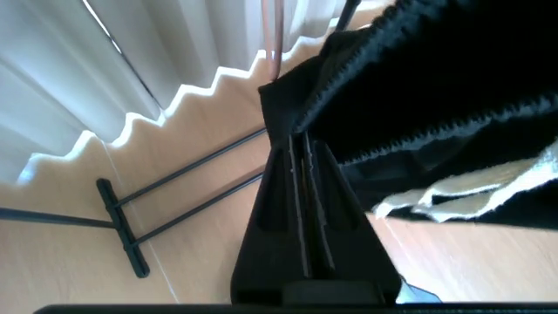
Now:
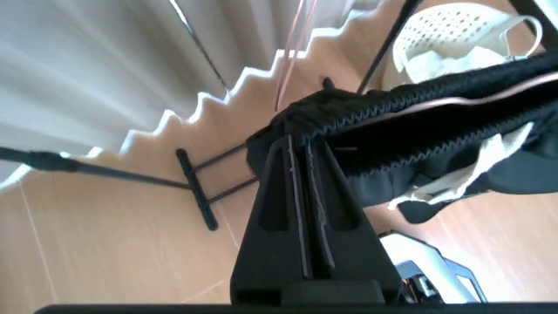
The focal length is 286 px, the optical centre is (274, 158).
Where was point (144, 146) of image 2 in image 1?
[52, 175]
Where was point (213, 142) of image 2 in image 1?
[144, 169]
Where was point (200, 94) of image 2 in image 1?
[128, 114]
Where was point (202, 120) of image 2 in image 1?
[131, 144]
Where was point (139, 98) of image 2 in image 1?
[44, 117]
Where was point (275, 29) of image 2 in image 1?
[214, 43]
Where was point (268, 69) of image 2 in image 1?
[209, 87]
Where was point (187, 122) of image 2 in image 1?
[112, 146]
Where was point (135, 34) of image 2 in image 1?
[27, 29]
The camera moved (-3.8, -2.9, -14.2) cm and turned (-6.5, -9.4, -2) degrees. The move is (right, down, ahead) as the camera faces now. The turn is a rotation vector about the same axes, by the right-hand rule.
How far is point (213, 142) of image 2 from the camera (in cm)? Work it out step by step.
In image 1: (144, 169)
Lens distortion: small
With the camera's turn undone = (144, 169) rotated by (6.5, 9.4, 2) degrees = (197, 133)
Shift in x = 197 - 213 = -16 px
Pixels from centre = 197 - 274 = -77 px
Depth = (focal length · move right - pixels from centre · move ahead) / shift = (286 · (-3.8) - (-77) · (-14.2)) / (-16) = (-1086.8 - 1093.4) / (-16) = -2180.2 / (-16) = 136.3 cm
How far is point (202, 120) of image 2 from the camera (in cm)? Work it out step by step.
In image 1: (131, 144)
Lens distortion: small
With the camera's turn undone = (131, 144) rotated by (6.5, 9.4, 2) degrees = (185, 109)
Shift in x = 185 - 202 = -17 px
Pixels from centre = 185 - 274 = -89 px
Depth = (focal length · move right - pixels from centre · move ahead) / shift = (286 · (-3.8) - (-89) · (-14.2)) / (-17) = (-1086.8 - 1263.8) / (-17) = -2350.6 / (-17) = 138.3 cm
